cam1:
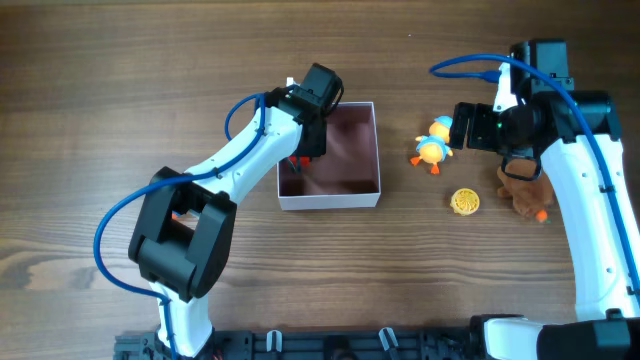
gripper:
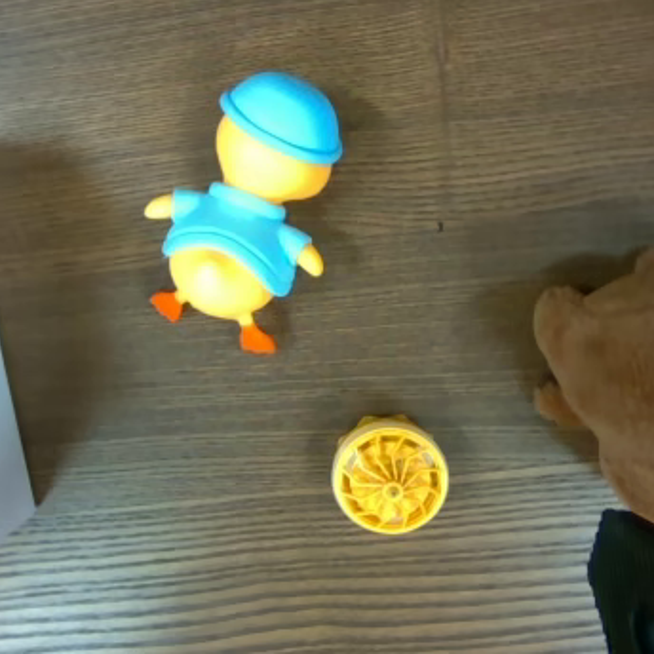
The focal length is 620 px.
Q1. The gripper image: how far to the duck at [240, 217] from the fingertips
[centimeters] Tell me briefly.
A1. Roughly 17.6 centimeters.

